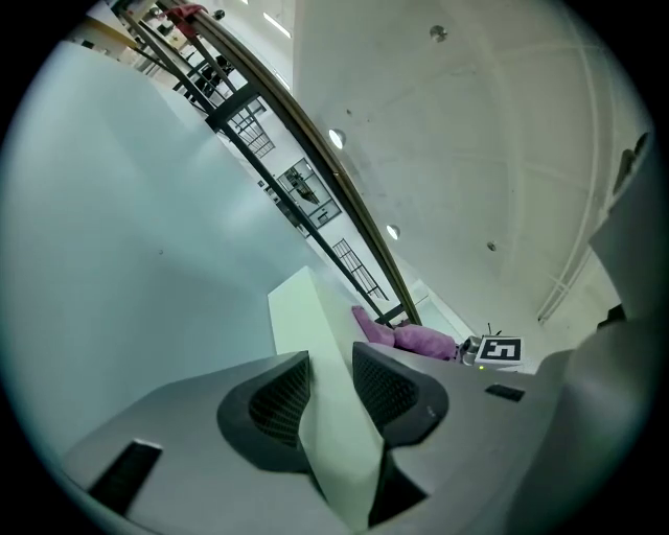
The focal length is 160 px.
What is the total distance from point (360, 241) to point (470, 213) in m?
4.448

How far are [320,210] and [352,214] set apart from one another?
6.807 metres

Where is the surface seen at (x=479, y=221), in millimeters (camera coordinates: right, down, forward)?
(2836, -911, 2408)

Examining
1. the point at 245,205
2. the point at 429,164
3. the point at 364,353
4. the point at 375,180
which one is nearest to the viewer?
the point at 364,353

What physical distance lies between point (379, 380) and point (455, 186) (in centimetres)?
372.4

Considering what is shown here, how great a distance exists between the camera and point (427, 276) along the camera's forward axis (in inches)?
191.96

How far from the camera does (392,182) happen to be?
3.929m

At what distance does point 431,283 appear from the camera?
4835 millimetres

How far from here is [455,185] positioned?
2.447 meters

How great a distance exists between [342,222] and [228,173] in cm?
690.1

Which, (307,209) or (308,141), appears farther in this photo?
(307,209)

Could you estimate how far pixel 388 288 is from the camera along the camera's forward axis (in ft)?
16.995

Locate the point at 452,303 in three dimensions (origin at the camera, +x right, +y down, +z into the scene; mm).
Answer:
(3829, 1201, 4425)

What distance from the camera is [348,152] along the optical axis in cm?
443.2

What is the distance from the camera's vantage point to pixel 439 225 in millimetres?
3443

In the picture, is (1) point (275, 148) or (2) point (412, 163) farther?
(1) point (275, 148)

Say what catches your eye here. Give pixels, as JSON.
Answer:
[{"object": "board", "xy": [315, 345]}]

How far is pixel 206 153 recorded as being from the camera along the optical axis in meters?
0.215
